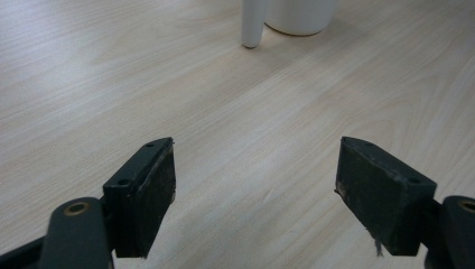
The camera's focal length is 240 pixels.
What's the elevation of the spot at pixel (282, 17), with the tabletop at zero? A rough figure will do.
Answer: Its height is 2 cm.
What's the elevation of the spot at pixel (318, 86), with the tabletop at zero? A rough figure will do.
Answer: Its height is 0 cm.
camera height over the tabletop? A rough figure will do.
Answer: It's 13 cm up.
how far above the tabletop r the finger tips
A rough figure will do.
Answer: The drop is 3 cm.
